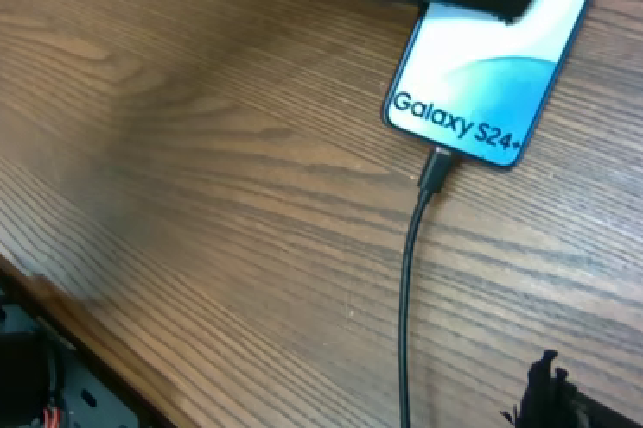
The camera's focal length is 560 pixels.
How much should the hand move in the plane perpendicular to the gripper's axis to point right at the phone @ x=479, y=71, in centimetres?
=> right 11.8, up 1.1
What's the approach distance from the fingertips to the phone @ x=479, y=71, in centimetres? Just the number.
=> 21.9
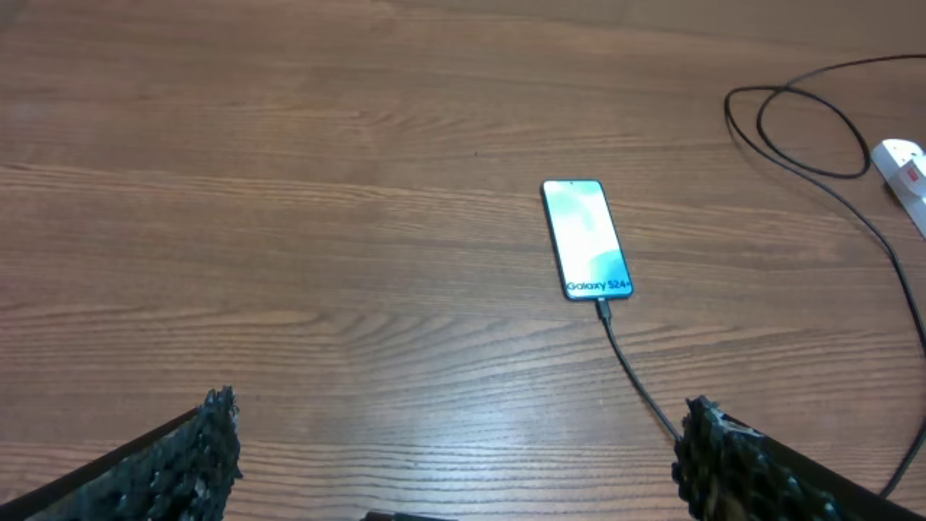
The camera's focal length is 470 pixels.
What's the approach distance from the fingertips to the phone @ x=589, y=255, in centimetres? Just the number.
=> 39.9
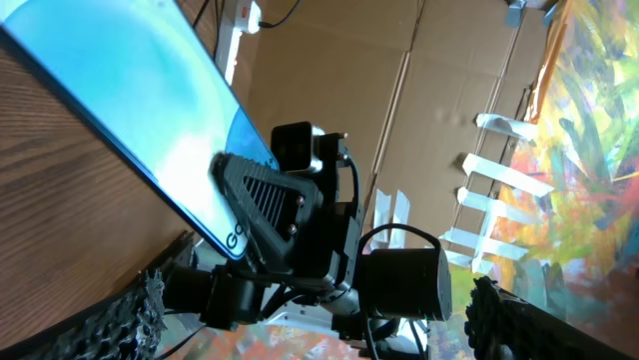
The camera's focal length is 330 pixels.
What's the approach distance from the fingertips to the phone @ x=114, y=53, in centimetres? Just the number.
=> 6.3
